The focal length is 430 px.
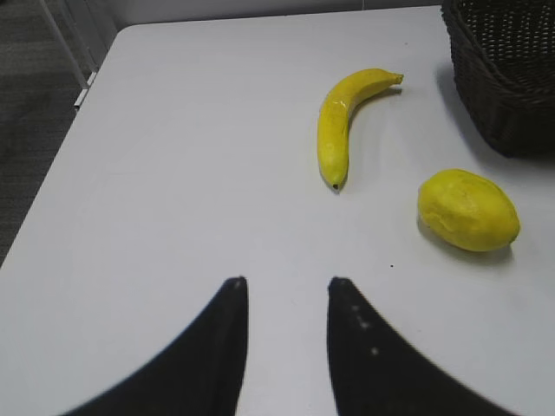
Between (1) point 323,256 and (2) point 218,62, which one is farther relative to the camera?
(2) point 218,62

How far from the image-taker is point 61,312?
0.349m

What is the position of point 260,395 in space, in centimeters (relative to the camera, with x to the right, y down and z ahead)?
(-1.2, 14.2, 30.3)

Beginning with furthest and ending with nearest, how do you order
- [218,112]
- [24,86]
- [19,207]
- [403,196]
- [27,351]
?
[24,86]
[19,207]
[218,112]
[403,196]
[27,351]

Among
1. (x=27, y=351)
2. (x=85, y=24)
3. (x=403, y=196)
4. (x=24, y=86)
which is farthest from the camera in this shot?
(x=24, y=86)

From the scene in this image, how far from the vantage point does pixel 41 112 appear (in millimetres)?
1692

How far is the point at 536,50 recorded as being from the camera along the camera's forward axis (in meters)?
0.505

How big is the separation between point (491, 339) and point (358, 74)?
0.289 meters

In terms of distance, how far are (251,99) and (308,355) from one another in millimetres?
301

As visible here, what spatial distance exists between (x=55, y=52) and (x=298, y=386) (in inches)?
83.23

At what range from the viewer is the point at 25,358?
328 mm

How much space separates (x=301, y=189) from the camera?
41.2 cm

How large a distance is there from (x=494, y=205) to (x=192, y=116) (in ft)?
1.060

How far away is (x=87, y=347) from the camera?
1.079ft

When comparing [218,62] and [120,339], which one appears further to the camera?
[218,62]

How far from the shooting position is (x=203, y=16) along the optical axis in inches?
24.67

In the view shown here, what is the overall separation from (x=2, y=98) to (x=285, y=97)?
173.7 centimetres

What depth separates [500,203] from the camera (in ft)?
1.064

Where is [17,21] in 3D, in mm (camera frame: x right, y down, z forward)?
(-1327, -883, 2196)

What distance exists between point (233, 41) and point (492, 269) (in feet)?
1.399

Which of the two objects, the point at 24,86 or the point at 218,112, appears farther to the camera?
the point at 24,86

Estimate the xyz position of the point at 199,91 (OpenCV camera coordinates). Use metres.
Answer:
(-0.094, -0.124, 0.517)

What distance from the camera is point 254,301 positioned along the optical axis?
34.2cm
